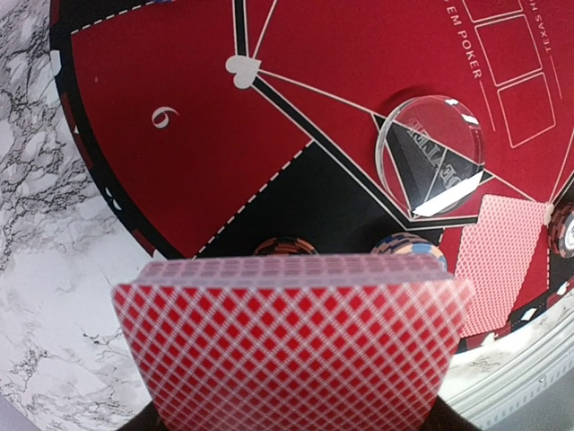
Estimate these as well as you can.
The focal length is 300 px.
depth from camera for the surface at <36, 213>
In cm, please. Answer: 14.2cm
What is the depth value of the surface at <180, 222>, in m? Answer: 0.147m
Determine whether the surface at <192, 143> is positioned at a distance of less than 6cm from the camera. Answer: nope
